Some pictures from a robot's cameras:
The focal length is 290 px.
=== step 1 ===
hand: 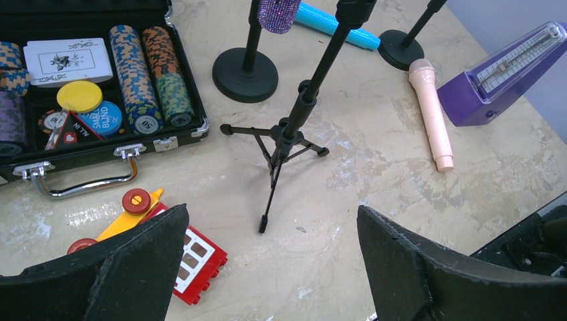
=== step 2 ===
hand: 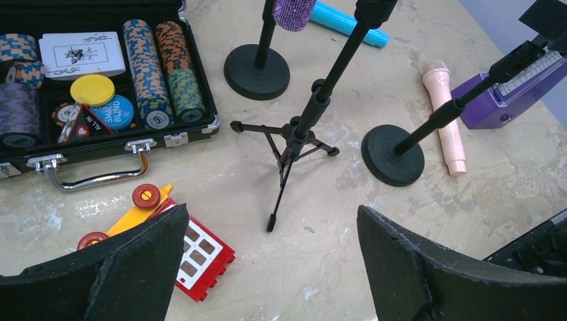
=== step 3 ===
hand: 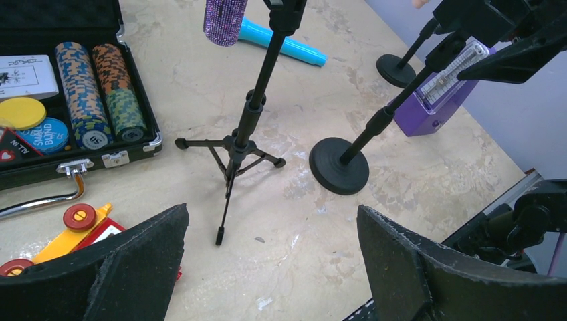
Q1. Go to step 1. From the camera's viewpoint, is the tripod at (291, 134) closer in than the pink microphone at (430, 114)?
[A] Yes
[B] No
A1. A

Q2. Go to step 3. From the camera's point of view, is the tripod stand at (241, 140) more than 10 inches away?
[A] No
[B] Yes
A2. B

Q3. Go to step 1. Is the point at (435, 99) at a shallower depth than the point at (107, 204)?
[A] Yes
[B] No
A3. B

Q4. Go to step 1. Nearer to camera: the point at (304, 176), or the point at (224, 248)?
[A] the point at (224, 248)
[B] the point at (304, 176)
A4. A

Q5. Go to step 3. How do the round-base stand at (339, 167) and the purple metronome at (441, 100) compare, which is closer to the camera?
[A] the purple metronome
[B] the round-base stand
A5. B

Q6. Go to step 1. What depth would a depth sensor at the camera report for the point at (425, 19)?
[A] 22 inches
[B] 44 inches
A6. A

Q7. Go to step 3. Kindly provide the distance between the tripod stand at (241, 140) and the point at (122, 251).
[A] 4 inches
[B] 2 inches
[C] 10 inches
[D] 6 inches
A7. C

